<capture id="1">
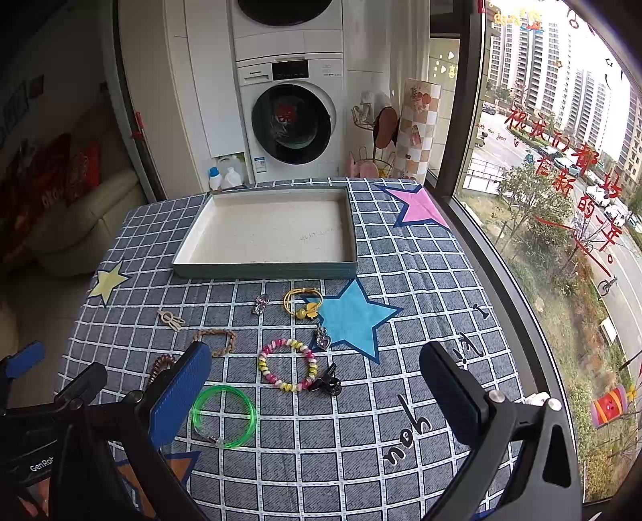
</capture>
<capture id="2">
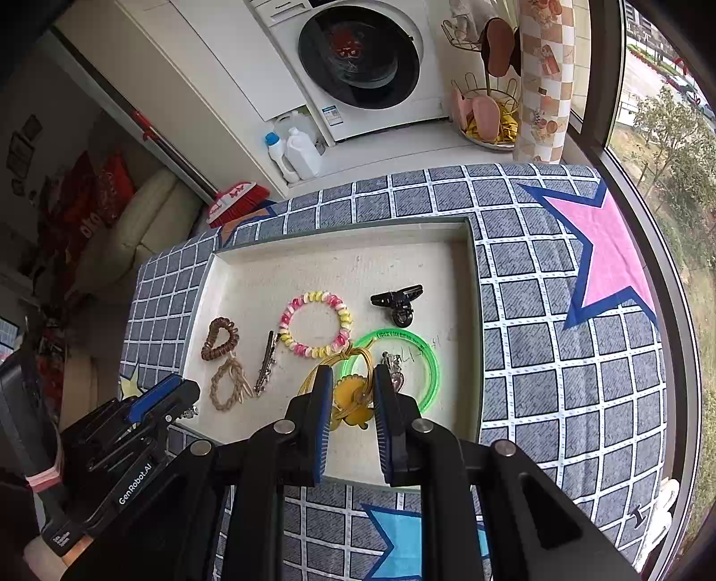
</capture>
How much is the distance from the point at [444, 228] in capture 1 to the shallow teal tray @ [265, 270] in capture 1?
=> 35.0 centimeters
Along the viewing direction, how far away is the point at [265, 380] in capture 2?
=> 24.6 centimeters
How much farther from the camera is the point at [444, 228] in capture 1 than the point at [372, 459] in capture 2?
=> 24.3 centimeters
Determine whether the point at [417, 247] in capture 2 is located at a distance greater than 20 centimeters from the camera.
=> yes
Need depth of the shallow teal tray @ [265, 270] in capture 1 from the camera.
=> 34.9 centimeters
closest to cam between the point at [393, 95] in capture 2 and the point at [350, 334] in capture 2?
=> the point at [350, 334] in capture 2
